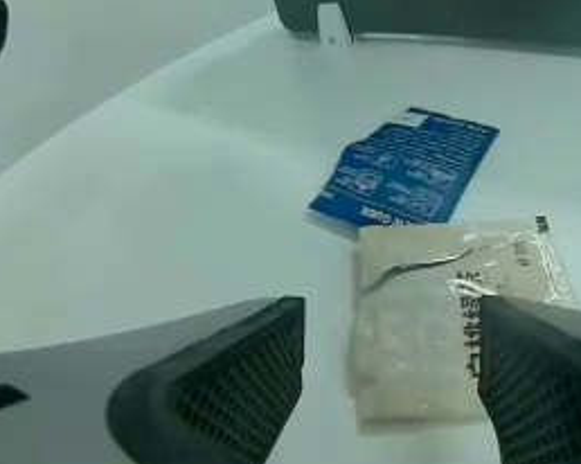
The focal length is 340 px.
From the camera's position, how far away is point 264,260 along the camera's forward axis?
0.662 ft

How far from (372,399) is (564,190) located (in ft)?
0.494

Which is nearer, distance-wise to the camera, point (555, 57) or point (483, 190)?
point (483, 190)

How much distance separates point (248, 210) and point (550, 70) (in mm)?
286

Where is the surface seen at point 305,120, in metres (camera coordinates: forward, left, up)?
(0.289, -0.010, 0.096)

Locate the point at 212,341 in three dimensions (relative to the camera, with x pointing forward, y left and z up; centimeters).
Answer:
(8.8, 1.9, -2.7)

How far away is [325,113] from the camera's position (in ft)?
0.941

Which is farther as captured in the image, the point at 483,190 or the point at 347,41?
the point at 347,41

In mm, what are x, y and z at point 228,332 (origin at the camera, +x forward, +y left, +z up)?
(94, 16, -26)

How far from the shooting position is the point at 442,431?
113 mm

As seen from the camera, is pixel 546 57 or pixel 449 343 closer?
pixel 449 343

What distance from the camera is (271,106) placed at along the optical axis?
326mm

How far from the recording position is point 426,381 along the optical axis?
123 mm

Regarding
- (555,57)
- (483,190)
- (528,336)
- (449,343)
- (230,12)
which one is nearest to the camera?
(528,336)

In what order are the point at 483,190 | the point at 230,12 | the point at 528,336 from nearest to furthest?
the point at 528,336
the point at 483,190
the point at 230,12

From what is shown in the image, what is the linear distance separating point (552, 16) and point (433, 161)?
0.670 feet

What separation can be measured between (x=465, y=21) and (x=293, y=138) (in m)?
0.215

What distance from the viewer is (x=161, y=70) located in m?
0.546

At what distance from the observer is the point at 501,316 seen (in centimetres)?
9.4

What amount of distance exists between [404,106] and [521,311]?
0.692ft

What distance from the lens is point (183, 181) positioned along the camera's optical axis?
0.283 meters

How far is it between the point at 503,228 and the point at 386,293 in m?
0.069

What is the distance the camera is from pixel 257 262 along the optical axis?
202 mm
